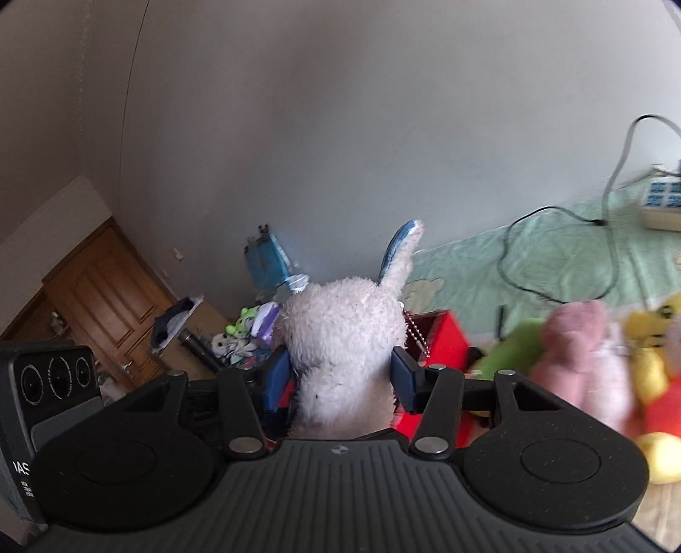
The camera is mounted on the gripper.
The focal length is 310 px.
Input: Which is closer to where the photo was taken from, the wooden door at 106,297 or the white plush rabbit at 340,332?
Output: The white plush rabbit
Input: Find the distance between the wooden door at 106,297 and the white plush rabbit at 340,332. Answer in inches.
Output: 109.5in
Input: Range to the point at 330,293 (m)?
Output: 0.132m
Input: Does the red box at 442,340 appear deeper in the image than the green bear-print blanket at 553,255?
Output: No
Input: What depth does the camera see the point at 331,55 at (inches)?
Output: 21.3in
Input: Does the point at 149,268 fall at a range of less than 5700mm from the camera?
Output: Yes
